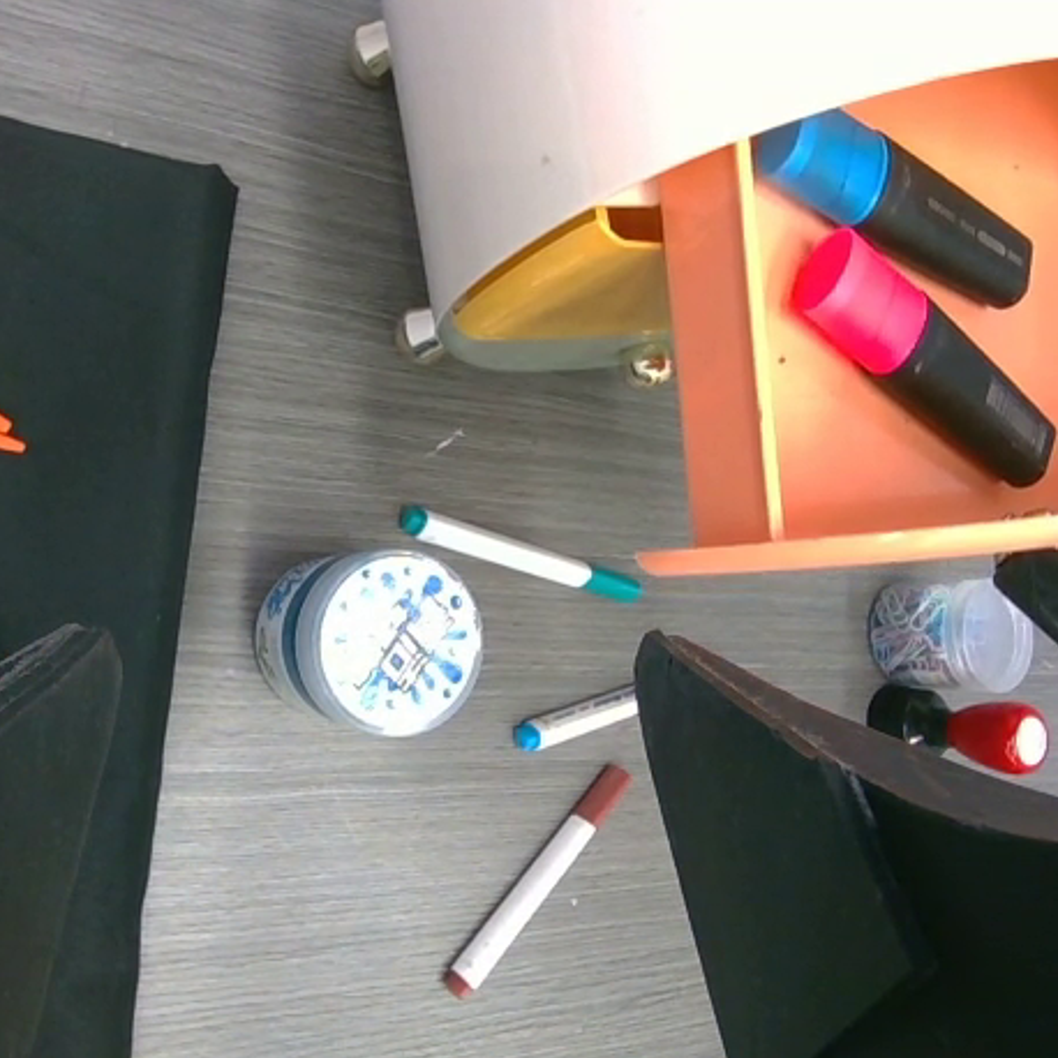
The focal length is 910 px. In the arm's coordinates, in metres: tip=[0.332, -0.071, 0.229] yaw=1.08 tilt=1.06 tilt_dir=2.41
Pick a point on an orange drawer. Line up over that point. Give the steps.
Orange drawer: pixel (811, 474)
Spot straight below the gripper: (159, 654)
Error right in the image ~ 0.144 m
Error up in the image ~ 0.047 m
Image right, in the arm's axes = (cos(yaw), sin(yaw)) = (cos(1.08), sin(1.08)) = (0.471, 0.882)
Image up, in the arm's axes = (-sin(yaw), cos(yaw)) = (-0.882, 0.471)
Move = error right * image right + error up * image up = 0.144 * (0.471, 0.882) + 0.047 * (-0.882, 0.471) = (0.026, 0.149) m
Goal = tip + move = (0.332, -0.071) + (0.026, 0.149) = (0.358, 0.078) m
Distance to move = sqrt(0.026**2 + 0.149**2) = 0.151 m
Lined up before the move (within 0.02 m)? 0.151 >= 0.02, so no
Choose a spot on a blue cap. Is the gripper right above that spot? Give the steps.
Blue cap: pixel (825, 158)
Spot straight below the gripper: (159, 654)
Error right in the image ~ 0.129 m
Error up in the image ~ 0.124 m
Image right, in the arm's axes = (cos(yaw), sin(yaw)) = (cos(1.08), sin(1.08)) = (0.471, 0.882)
Image up, in the arm's axes = (-sin(yaw), cos(yaw)) = (-0.882, 0.471)
Move = error right * image right + error up * image up = 0.129 * (0.471, 0.882) + 0.124 * (-0.882, 0.471) = (-0.049, 0.172) m
Goal = tip + move = (0.332, -0.071) + (-0.049, 0.172) = (0.283, 0.101) m
Distance to move = sqrt((-0.049)**2 + 0.172**2) = 0.179 m
Lined up (within 0.02 m)? 0.179 >= 0.02, so no
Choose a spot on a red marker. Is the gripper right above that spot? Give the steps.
Red marker: pixel (488, 948)
Spot straight below the gripper: (159, 654)
Error right in the image ~ 0.142 m
Error up in the image ~ -0.124 m
Image right, in the arm's axes = (cos(yaw), sin(yaw)) = (cos(1.08), sin(1.08)) = (0.471, 0.882)
Image up, in the arm's axes = (-sin(yaw), cos(yaw)) = (-0.882, 0.471)
Move = error right * image right + error up * image up = 0.142 * (0.471, 0.882) + (-0.124) * (-0.882, 0.471) = (0.176, 0.067) m
Goal = tip + move = (0.332, -0.071) + (0.176, 0.067) = (0.508, -0.004) m
Distance to move = sqrt(0.176**2 + 0.067**2) = 0.188 m
Lined up (within 0.02 m)? 0.188 >= 0.02, so no
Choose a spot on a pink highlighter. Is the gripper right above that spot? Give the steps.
Pink highlighter: pixel (858, 301)
Spot straight below the gripper: (159, 654)
Error right in the image ~ 0.143 m
Error up in the image ~ 0.090 m
Image right, in the arm's axes = (cos(yaw), sin(yaw)) = (cos(1.08), sin(1.08)) = (0.471, 0.882)
Image up, in the arm's axes = (-sin(yaw), cos(yaw)) = (-0.882, 0.471)
Move = error right * image right + error up * image up = 0.143 * (0.471, 0.882) + 0.090 * (-0.882, 0.471) = (-0.012, 0.169) m
Goal = tip + move = (0.332, -0.071) + (-0.012, 0.169) = (0.320, 0.098) m
Distance to move = sqrt((-0.012)**2 + 0.169**2) = 0.169 m
Lined up (within 0.02 m)? 0.169 >= 0.02, so no
